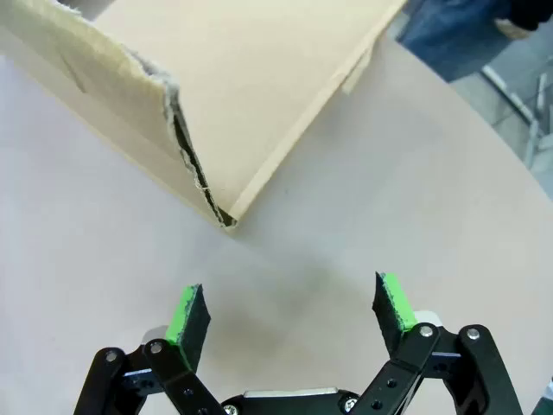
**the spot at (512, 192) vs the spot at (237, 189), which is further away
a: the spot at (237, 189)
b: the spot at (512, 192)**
b: the spot at (512, 192)

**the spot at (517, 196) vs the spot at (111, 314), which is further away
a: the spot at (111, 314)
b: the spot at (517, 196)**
b: the spot at (517, 196)

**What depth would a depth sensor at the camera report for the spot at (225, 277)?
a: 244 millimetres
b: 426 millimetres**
a: 244 millimetres

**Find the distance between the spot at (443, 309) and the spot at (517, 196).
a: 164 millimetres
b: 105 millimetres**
a: 164 millimetres

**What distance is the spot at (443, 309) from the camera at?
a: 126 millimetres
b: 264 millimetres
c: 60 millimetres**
b: 264 millimetres

